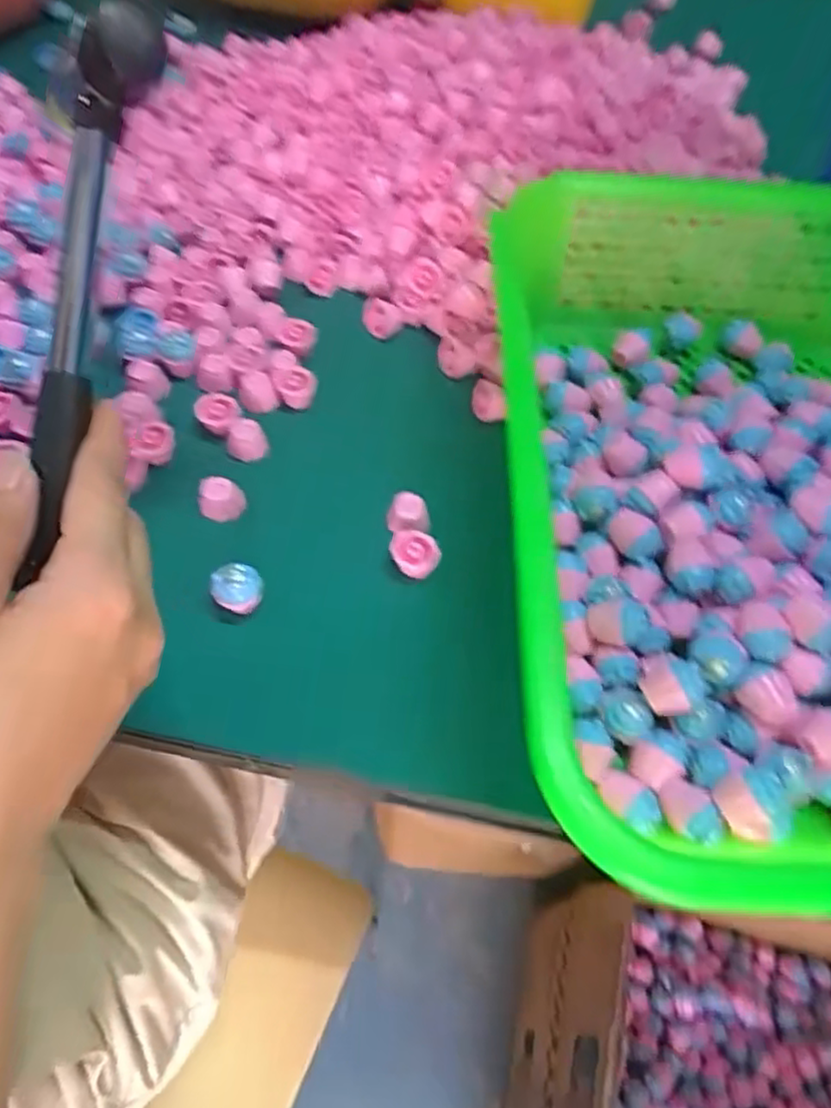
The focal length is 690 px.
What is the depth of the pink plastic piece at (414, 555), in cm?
32.3
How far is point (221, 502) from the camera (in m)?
0.32
